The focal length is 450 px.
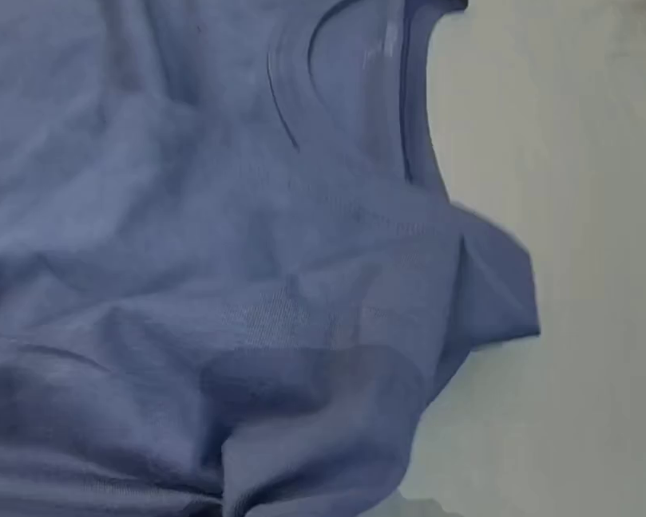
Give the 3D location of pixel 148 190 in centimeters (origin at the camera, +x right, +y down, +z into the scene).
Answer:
(-6.4, -2.7, 16.0)

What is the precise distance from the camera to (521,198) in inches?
7.83

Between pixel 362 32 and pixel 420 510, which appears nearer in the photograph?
pixel 420 510

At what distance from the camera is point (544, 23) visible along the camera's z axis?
0.28 metres

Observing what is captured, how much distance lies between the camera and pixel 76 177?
0.16 m

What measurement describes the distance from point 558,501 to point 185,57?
0.818 feet

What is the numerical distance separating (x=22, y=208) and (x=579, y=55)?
0.34 metres

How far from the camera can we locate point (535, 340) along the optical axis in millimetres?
176

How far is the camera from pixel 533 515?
0.15 m

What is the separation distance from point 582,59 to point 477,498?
28.6 cm

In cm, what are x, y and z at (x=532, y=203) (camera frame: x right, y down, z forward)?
(9.8, -2.7, 19.9)

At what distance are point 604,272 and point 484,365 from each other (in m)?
0.08

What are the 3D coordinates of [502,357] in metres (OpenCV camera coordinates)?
(0.073, 0.037, 0.171)

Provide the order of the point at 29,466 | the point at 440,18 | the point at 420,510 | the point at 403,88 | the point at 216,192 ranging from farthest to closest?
the point at 440,18 → the point at 403,88 → the point at 216,192 → the point at 420,510 → the point at 29,466

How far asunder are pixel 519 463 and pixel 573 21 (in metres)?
0.33

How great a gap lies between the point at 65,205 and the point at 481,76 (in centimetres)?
21.6

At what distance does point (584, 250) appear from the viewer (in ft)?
0.64

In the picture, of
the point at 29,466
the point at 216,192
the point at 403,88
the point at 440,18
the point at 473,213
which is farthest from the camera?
the point at 440,18

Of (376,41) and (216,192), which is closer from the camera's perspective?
(216,192)

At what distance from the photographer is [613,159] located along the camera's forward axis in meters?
0.23

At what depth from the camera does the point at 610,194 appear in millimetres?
214

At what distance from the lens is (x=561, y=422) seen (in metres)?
0.16

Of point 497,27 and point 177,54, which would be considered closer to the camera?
point 177,54
